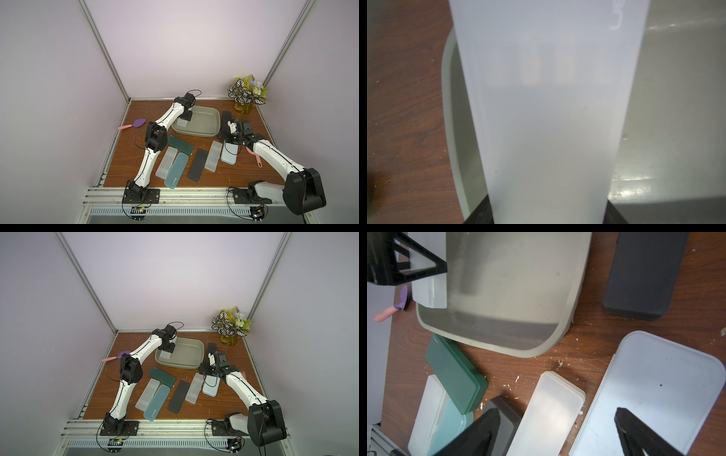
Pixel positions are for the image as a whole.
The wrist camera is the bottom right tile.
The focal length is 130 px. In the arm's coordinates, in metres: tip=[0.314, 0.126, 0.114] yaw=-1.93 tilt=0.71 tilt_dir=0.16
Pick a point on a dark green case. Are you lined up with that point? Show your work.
Dark green case: pixel (454, 375)
Spot straight below the gripper: (574, 394)
Offset right in the picture ≈ -0.250 m
Offset up in the picture ≈ 0.011 m
Picture right, in the arm's axes = (cos(yaw), sin(yaw)) = (cos(-1.93), sin(-1.93)) = (-0.352, -0.936)
Picture up, in the arm's axes = (-sin(yaw), cos(yaw)) = (0.936, -0.352)
Move = offset right * picture right + offset up * picture up = -0.250 * (-0.352, -0.936) + 0.011 * (0.936, -0.352) = (0.098, 0.230) m
Target = tip + move = (0.314, 0.126) + (0.098, 0.230) = (0.412, 0.356) m
Length of the move = sqrt(0.098^2 + 0.230^2) = 0.250 m
Lined up (within 0.02 m)? 0.250 >= 0.02, so no
